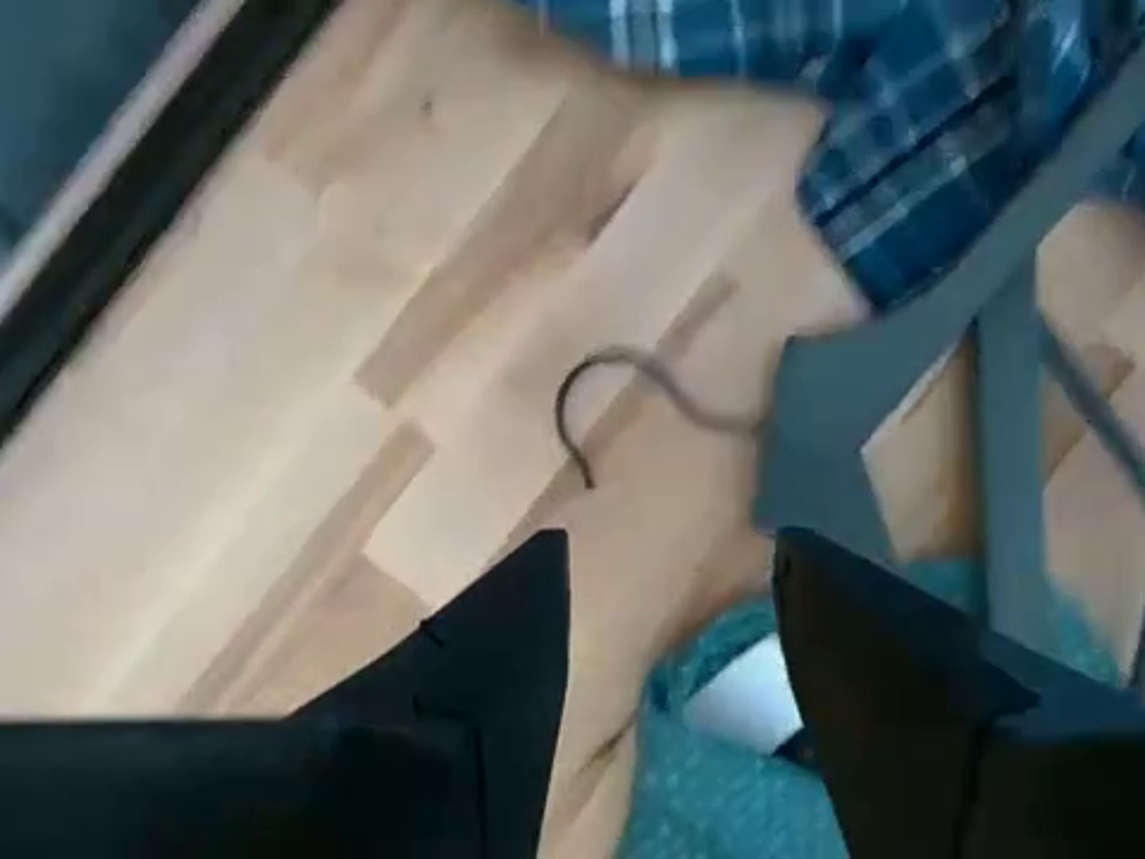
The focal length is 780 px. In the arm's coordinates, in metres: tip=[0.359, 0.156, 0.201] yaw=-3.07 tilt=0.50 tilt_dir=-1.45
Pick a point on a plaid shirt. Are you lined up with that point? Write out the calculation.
Plaid shirt: pixel (955, 82)
Going straight down, the gripper lands at: (651, 559)
Offset right in the picture ~ 0.110 m
Offset up in the picture ~ 0.171 m
Picture right, in the arm's axes = (cos(yaw), sin(yaw)) = (cos(-3.07), sin(-3.07)) = (-0.997, -0.072)
Picture up, in the arm's axes = (-sin(yaw), cos(yaw)) = (0.072, -0.997)
Move = offset right * picture right + offset up * picture up = 0.110 * (-0.997, -0.072) + 0.171 * (0.072, -0.997) = (-0.097, -0.178) m
Target = tip + move = (0.359, 0.156) + (-0.097, -0.178) = (0.262, -0.022) m
Length of the move = sqrt((-0.097)**2 + (-0.178)**2) = 0.203 m
Lined up (within 0.02 m)? 0.203 >= 0.02, so no
